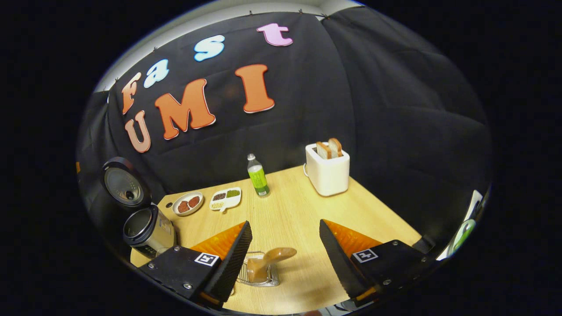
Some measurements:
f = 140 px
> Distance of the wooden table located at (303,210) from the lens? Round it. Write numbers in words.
Eighteen inches
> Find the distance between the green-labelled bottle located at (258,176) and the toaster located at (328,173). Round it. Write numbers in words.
Eleven inches
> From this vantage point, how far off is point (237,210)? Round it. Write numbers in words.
Twenty inches
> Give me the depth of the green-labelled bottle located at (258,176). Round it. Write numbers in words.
Twenty-one inches
